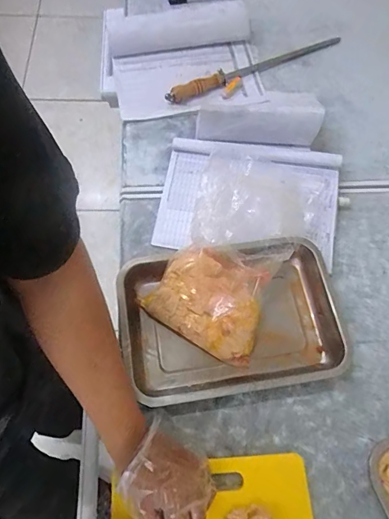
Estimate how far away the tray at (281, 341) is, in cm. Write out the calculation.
Edge pixels: (119, 338), (335, 302)
True size ≈ 32.1 cm
Size in pixels = √((335 − 119)² + (338 − 302)²) = 219 px
Focal length ≈ 410 px
Depth = focal length × true size ÷ size in pixels = 410 × 32.1 ÷ 219 = 60.1 cm
